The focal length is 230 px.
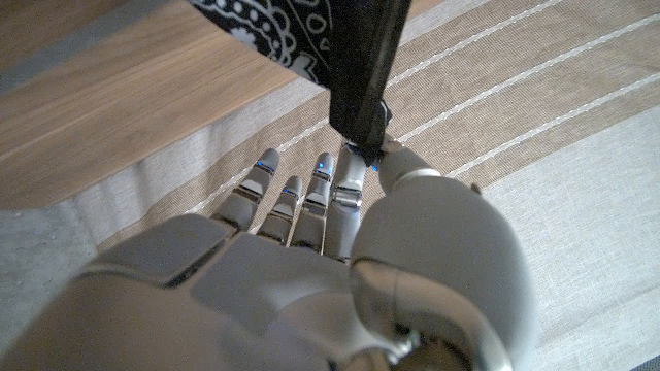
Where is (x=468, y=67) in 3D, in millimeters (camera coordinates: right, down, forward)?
(281, -244, 479)

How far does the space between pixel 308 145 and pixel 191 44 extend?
0.245 meters

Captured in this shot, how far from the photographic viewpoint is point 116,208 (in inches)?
19.09

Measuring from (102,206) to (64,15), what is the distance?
16.49 inches

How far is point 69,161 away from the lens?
370mm

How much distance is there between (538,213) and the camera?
480mm

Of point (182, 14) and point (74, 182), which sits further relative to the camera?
point (74, 182)

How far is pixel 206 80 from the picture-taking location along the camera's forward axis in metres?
0.356

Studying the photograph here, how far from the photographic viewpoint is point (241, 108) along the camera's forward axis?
482mm

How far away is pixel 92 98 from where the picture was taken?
28.5 cm

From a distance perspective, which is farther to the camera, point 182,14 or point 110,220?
point 110,220

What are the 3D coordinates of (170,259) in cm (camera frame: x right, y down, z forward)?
(-4.3, 1.6, 6.0)

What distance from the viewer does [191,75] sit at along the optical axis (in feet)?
1.084

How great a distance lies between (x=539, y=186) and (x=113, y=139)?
79.9 centimetres

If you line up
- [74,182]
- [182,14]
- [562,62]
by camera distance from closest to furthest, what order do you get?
[182,14], [74,182], [562,62]

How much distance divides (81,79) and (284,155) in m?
0.289

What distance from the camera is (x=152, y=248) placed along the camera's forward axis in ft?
0.200

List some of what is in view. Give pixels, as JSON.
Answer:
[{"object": "dark cloth", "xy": [359, 93]}]
